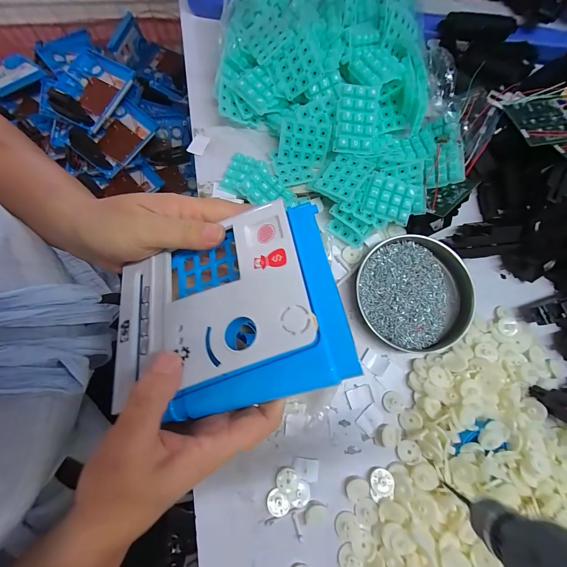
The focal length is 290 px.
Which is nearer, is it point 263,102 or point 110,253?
point 110,253

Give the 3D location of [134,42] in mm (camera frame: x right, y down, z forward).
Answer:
(-434, -704, 831)

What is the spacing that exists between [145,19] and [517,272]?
1117 millimetres

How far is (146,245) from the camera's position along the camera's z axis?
0.199 m

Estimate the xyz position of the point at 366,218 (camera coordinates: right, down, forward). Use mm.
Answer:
(100, -78, 342)

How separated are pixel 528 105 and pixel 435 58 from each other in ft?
0.419

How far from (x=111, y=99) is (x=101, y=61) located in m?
0.118

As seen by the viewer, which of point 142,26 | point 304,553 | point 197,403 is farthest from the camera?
point 142,26

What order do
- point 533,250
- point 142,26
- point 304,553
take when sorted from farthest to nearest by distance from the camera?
point 142,26
point 533,250
point 304,553

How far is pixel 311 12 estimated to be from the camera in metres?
0.342

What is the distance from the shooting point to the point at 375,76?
1.097 feet

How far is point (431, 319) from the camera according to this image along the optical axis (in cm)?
33.7

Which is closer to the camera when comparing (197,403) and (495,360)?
(197,403)

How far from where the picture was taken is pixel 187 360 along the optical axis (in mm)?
178

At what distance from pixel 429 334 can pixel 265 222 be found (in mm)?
247

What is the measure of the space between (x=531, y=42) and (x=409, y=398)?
1.802ft

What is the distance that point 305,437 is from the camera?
307 mm

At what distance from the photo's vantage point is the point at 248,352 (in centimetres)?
17.0

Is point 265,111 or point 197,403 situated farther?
point 265,111

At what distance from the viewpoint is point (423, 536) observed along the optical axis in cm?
26.9

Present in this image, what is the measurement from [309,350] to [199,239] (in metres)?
0.108

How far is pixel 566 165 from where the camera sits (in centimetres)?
32.0

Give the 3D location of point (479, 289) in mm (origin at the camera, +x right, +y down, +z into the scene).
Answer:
(250, 8, 363)
